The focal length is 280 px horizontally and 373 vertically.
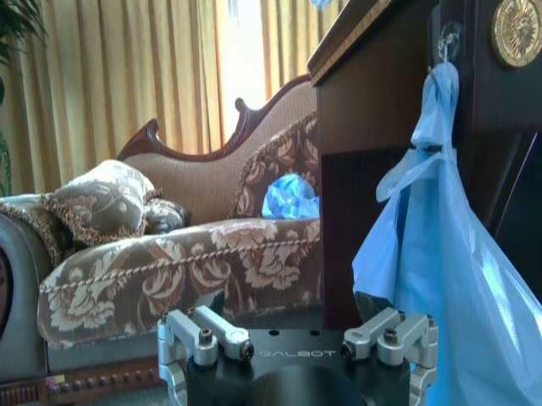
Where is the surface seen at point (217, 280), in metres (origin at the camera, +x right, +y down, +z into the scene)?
(-0.186, 0.178, 0.906)

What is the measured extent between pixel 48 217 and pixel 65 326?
1.027ft

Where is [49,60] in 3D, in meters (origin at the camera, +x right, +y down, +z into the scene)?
(-1.809, -0.896, 2.203)

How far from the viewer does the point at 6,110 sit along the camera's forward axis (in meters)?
2.164

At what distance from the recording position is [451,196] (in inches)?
8.56

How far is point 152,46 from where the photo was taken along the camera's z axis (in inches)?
89.42

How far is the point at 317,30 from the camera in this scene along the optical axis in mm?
2454

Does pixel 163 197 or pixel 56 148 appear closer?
pixel 163 197

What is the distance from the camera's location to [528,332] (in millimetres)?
185

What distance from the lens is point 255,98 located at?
238.5cm

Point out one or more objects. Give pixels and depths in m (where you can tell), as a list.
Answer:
- larger flat blue bag [440,255]
- garbage bag [291,196]: 1.343 m

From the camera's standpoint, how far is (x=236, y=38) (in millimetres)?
2330

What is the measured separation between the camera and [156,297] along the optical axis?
0.880 metres

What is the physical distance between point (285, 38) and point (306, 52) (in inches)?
8.15

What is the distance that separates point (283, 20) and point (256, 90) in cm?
52.1

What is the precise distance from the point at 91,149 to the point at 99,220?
65.39 inches

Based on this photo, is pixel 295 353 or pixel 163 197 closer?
pixel 295 353

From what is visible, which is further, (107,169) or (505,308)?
(107,169)
